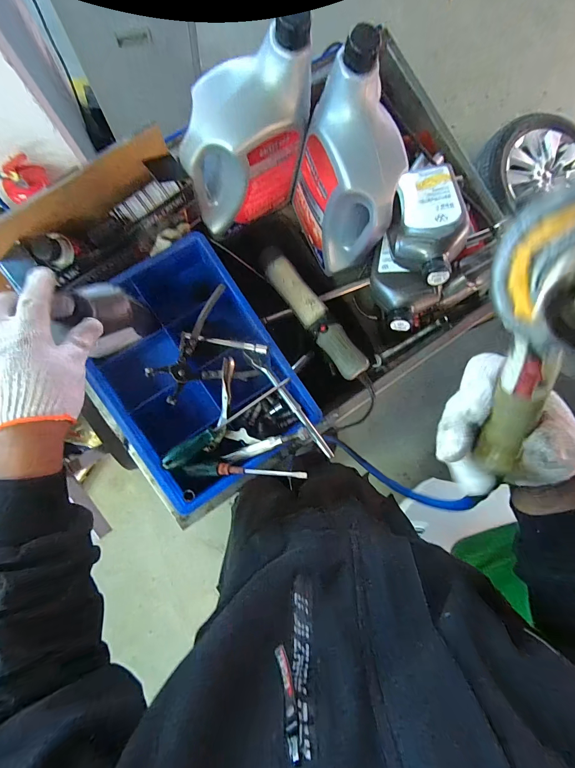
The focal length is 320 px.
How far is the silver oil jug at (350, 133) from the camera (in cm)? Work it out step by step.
Endpoints: (378, 30), (321, 264)
Real size ≈ 38.6 cm
Apparent size = sqrt((378 - 321)^2 + (264 - 30)^2) = 241 px
Distance from the camera = focal length * real size / apparent size = 320 * 38.6 / 241 = 51.3 cm
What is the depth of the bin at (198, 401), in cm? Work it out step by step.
Endpoints: (189, 234), (317, 425)
Real size ≈ 38.7 cm
Apparent size = sqrt((317 - 189)^2 + (425 - 234)^2) = 230 px
Distance from the camera = focal length * real size / apparent size = 320 * 38.7 / 230 = 53.8 cm
